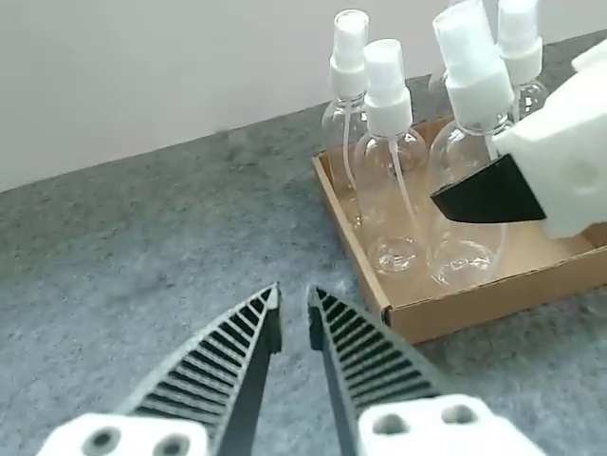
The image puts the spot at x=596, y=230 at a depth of 262mm.
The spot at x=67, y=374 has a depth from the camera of 274mm.
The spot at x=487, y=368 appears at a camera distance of 226mm.
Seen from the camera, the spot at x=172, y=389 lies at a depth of 87mm.
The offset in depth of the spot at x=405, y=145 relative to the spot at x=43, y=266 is -130mm.
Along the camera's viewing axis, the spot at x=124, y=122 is 441mm out.
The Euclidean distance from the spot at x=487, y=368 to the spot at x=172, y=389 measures 189mm.
